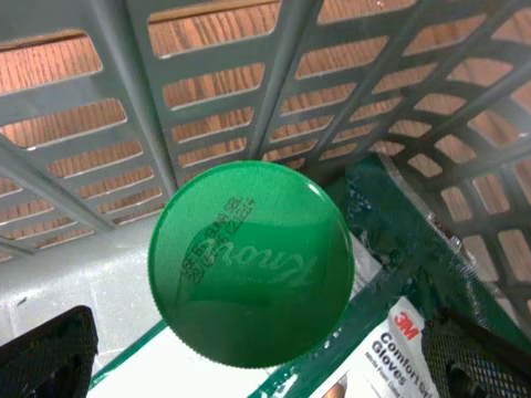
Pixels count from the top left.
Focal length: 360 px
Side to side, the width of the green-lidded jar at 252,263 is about 6.4 centimetres.
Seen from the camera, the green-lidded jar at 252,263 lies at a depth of 11.4 centimetres.
